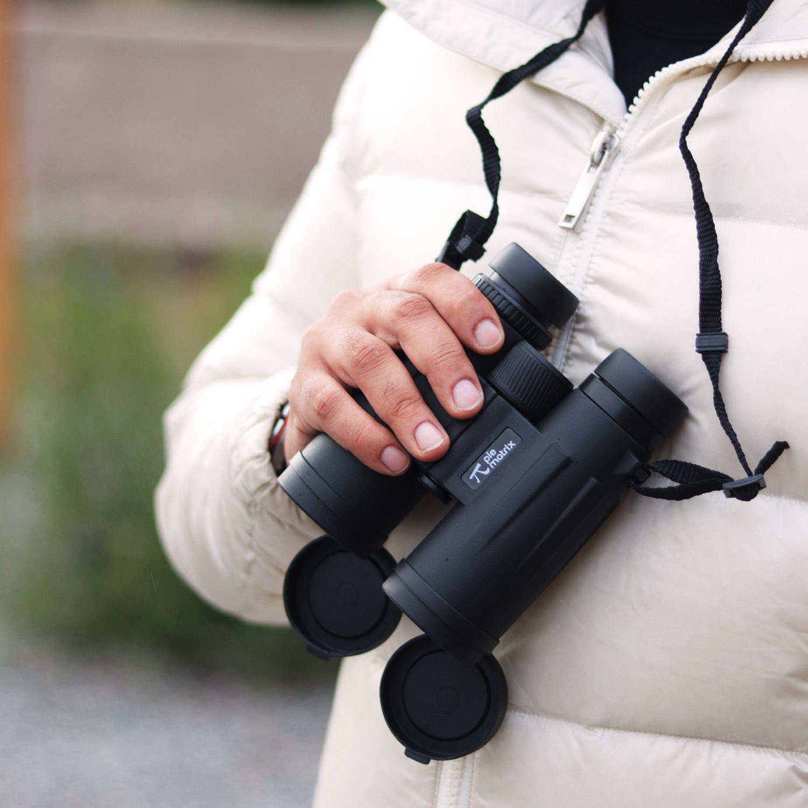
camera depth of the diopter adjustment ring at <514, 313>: 20.5 inches
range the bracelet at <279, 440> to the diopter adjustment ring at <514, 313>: 6.3 inches
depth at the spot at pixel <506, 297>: 20.5 inches
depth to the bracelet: 24.9 inches
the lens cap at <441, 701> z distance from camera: 21.5 inches
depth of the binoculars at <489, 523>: 19.9 inches
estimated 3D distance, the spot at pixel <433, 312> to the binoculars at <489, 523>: 3.4 inches
